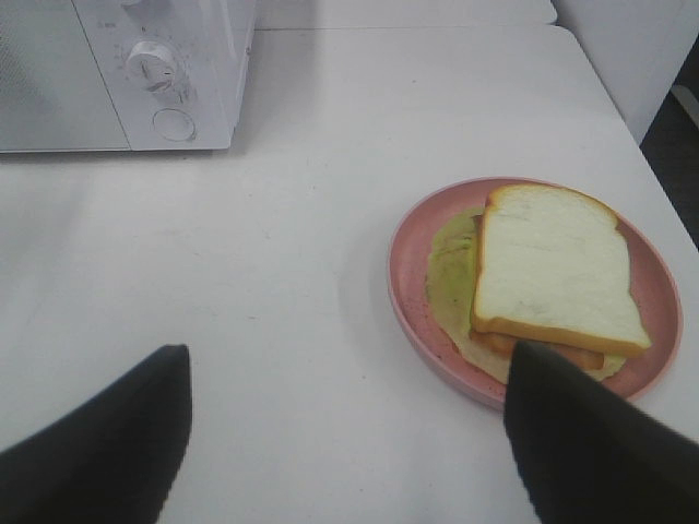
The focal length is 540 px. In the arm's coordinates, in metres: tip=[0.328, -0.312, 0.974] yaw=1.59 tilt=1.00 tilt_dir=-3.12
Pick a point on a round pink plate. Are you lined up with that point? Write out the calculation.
Round pink plate: pixel (409, 300)
Where the gripper would land, going straight down: below the image
Gap right in the image ≈ 0.054 m
Gap up in the image ≈ 0.164 m
Image right, in the arm's axes = (cos(yaw), sin(yaw)) = (cos(1.59), sin(1.59)) = (-0.019, 1.000)
Image up, in the arm's axes = (-sin(yaw), cos(yaw)) = (-1.000, -0.019)
Move = gap right × image right + gap up × image up = 0.054 × (-0.019, 1.000) + 0.164 × (-1.000, -0.019) = (-0.165, 0.051) m
New position = tip + move = (0.328, -0.312) + (-0.165, 0.051) = (0.163, -0.261) m
Length of the move = √((-0.165)² + 0.051²) = 0.173 m
Lined up (within 0.02 m)? 0.173 ≥ 0.02, so no
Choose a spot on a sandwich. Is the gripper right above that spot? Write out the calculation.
Sandwich: pixel (555, 273)
Where the gripper would land, going straight down: below the image
Gap right in the image ≈ 0.150 m
Gap up in the image ≈ 0.159 m
Image right, in the arm's axes = (cos(yaw), sin(yaw)) = (cos(1.59), sin(1.59)) = (-0.019, 1.000)
Image up, in the arm's axes = (-sin(yaw), cos(yaw)) = (-1.000, -0.019)
Move = gap right × image right + gap up × image up = 0.150 × (-0.019, 1.000) + 0.159 × (-1.000, -0.019) = (-0.162, 0.147) m
New position = tip + move = (0.328, -0.312) + (-0.162, 0.147) = (0.166, -0.165) m
Length of the move = √((-0.162)² + 0.147²) = 0.219 m
Lined up (within 0.02 m)? 0.219 ≥ 0.02, so no
